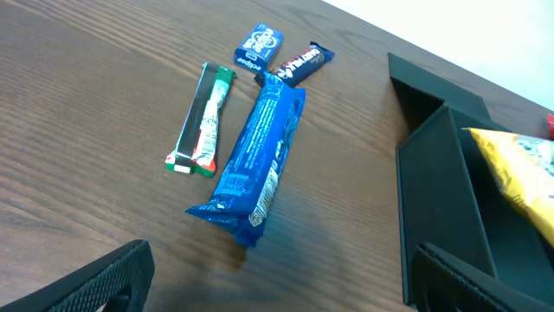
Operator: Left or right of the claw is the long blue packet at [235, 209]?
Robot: left
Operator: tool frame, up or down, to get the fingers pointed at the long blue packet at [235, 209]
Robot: down
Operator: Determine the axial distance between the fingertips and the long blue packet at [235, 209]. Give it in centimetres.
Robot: approx. 8 centimetres
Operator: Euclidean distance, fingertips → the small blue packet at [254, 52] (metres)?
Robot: approx. 0.28 metres
